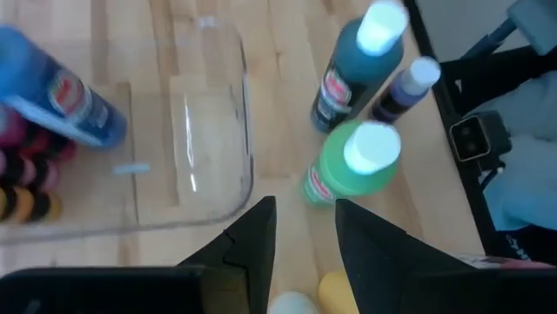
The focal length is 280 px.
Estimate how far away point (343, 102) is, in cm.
24.8
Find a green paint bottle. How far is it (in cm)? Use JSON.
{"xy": [352, 168], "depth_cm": 17.4}
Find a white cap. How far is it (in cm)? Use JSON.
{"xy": [372, 146], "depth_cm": 15.8}
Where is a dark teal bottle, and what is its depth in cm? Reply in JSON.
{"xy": [366, 58], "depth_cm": 19.9}
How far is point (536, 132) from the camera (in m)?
0.512
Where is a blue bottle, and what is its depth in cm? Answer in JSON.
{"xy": [43, 91], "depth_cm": 20.4}
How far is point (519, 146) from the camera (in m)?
0.462
